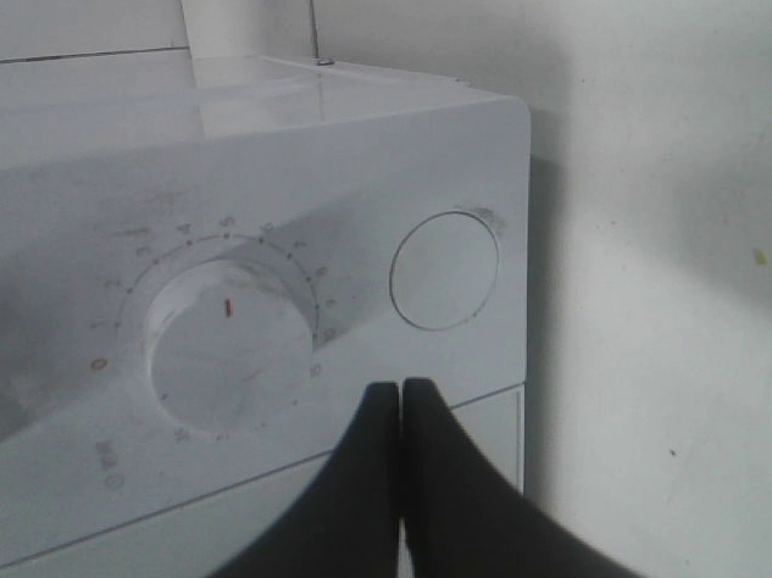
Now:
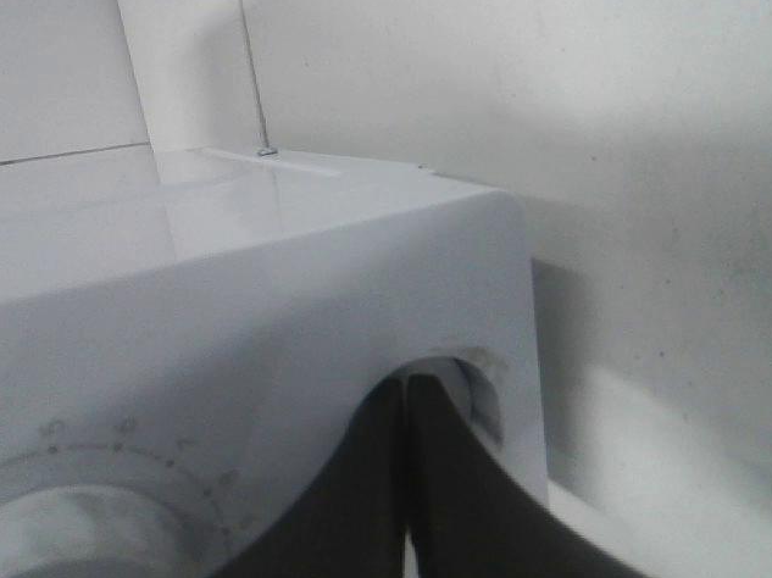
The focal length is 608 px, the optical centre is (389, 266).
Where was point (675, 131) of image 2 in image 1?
[635, 63]
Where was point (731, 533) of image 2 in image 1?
[642, 338]
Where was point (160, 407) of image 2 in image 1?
[287, 219]
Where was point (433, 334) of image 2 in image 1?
[458, 195]
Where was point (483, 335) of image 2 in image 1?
[492, 201]
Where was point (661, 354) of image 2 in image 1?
[612, 221]
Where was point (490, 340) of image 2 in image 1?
[496, 205]
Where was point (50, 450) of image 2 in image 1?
[224, 236]
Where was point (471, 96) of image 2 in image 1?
[500, 27]
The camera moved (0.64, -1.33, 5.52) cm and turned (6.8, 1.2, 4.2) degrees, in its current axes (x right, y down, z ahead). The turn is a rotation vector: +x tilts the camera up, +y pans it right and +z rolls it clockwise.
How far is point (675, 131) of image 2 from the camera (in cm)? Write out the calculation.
In image 1: (635, 63)
Lens distortion: small
Corrected for the turn = (635, 63) rotated by (-6.8, -1.2, -4.2) degrees = (600, 126)
Disparity in x = 600 - 675 = -75 px
Pixels from centre = 600 - 389 = 211 px
Depth = (focal length * move right - pixels from centre * move ahead) / disparity = (608 * 0.64 - 211 * 5.52) / (-75) = (389.12 - 1164.72) / (-75) = -775.6 / (-75) = 10.3 cm
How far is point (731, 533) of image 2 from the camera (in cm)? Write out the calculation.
In image 1: (642, 338)
Lens distortion: small
Corrected for the turn = (642, 338) rotated by (-6.8, -1.2, -4.2) degrees = (639, 393)
Disparity in y = 393 - 533 = -140 px
Pixels from centre = 393 - 266 = 127 px
Depth = (focal length * move down - pixels from centre * move ahead) / disparity = (608 * (-1.33) - 127 * 5.52) / (-140) = (-808.64 - 701.04) / (-140) = -1509.68 / (-140) = 10.8 cm
